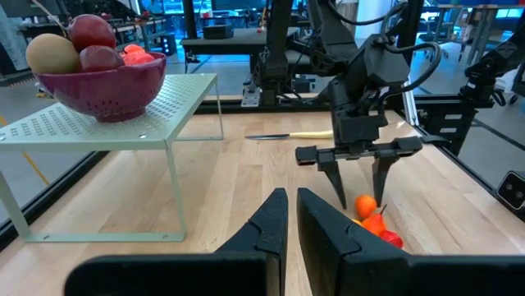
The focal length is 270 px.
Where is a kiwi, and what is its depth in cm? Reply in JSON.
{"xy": [52, 54], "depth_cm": 28.5}
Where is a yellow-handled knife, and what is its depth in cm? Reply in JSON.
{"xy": [307, 135], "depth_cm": 62.0}
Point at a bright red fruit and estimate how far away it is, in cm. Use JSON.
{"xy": [90, 31], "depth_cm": 30.0}
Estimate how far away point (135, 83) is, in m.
0.31
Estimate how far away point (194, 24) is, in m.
1.22
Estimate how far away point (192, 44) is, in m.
1.21
